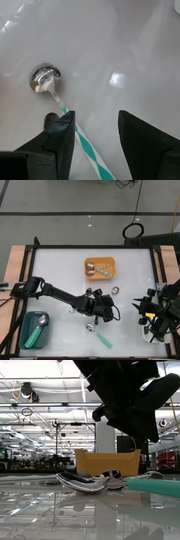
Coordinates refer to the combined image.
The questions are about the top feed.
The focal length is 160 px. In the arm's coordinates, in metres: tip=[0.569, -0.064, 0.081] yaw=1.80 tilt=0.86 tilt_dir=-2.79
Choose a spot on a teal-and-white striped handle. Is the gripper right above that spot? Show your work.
Teal-and-white striped handle: pixel (88, 148)
Going straight down, the gripper lands at: (99, 143)
Gap right in the picture ~ -0.013 m
Gap up in the picture ~ -0.004 m
Picture right, in the arm's axes = (cos(yaw), sin(yaw)) = (cos(1.80), sin(1.80)) = (-0.227, 0.974)
Picture up, in the arm's axes = (-sin(yaw), cos(yaw)) = (-0.974, -0.227)
Move = gap right * picture right + gap up * picture up = -0.013 * (-0.227, 0.974) + (-0.004) * (-0.974, -0.227) = (0.007, -0.012) m
New position = tip + move = (0.569, -0.064) + (0.007, -0.012) = (0.576, -0.076) m
Distance to move = sqrt(0.007**2 + (-0.012)**2) = 0.014 m
Lined up (within 0.02 m)? 0.014 < 0.02, so yes
